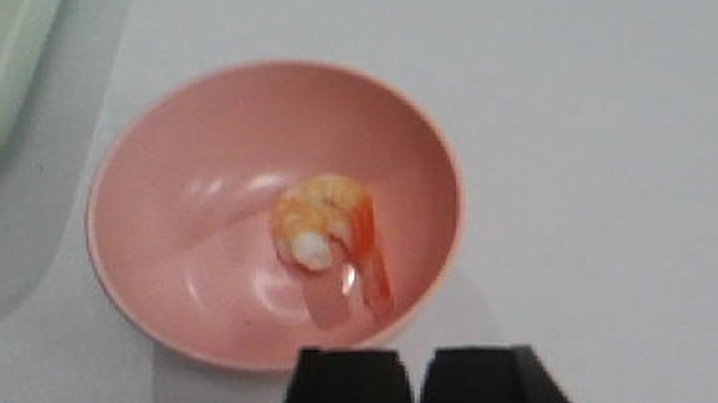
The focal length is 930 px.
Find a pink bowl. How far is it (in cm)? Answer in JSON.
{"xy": [189, 185], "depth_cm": 37.1}
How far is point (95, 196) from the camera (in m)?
0.329
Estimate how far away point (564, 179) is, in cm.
41.5
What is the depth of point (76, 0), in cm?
46.2
